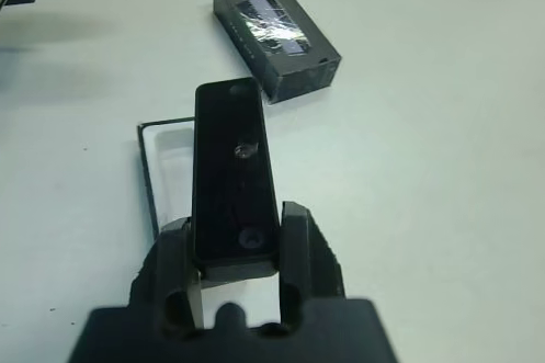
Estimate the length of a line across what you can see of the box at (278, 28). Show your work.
True size ≈ 5.7 cm
Edge pixels: (240, 53), (304, 12)
Size in pixels = sqrt((304 - 240)^2 + (53 - 12)^2) = 76 px
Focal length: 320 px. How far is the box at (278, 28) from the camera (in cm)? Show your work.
Depth = focal length * true size / size in pixels = 320 * 5.7 / 76 = 24.0 cm
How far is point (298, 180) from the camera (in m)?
0.222
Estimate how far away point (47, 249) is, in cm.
18.8
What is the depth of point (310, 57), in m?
0.233
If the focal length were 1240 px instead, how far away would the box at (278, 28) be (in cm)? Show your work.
Depth = focal length * true size / size in pixels = 1240 * 5.7 / 76 = 93.0 cm
